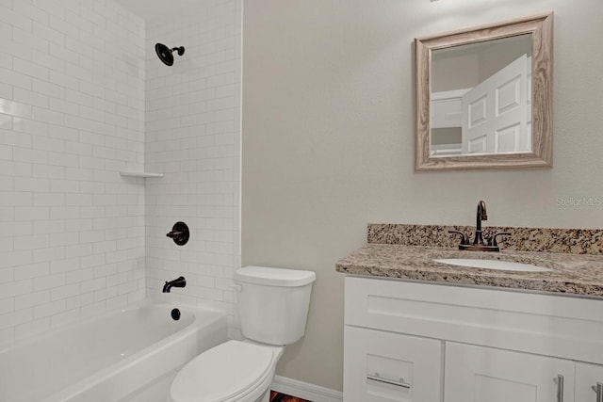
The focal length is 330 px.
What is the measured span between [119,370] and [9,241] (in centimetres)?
93

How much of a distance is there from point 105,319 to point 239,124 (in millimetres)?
1465

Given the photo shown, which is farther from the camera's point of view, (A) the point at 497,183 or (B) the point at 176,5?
(B) the point at 176,5

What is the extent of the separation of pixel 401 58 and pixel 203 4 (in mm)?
1378

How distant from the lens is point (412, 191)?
164 cm

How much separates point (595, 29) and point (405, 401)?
1644 millimetres

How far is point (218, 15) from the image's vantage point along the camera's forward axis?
212cm

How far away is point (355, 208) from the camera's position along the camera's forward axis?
5.74 ft

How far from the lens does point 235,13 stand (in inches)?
81.2

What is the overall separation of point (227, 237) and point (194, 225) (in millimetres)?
279

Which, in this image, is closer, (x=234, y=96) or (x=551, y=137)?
(x=551, y=137)

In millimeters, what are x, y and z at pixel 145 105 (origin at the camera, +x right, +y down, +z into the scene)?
(-1137, -694, 2393)

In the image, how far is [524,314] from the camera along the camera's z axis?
95 cm

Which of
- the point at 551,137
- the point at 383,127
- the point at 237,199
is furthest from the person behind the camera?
the point at 237,199

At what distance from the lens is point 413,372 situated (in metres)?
1.08

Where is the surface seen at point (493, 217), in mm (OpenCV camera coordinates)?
(877, 73, 1501)

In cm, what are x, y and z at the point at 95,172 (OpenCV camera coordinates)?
(-130, -18, 208)

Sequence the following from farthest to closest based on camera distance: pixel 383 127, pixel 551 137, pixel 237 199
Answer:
pixel 237 199 → pixel 383 127 → pixel 551 137

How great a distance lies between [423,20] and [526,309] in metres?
1.37

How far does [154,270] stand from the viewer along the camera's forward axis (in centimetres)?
238

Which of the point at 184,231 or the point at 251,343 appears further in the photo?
the point at 184,231

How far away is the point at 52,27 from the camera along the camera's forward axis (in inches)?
72.3

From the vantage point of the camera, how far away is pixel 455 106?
1558 millimetres
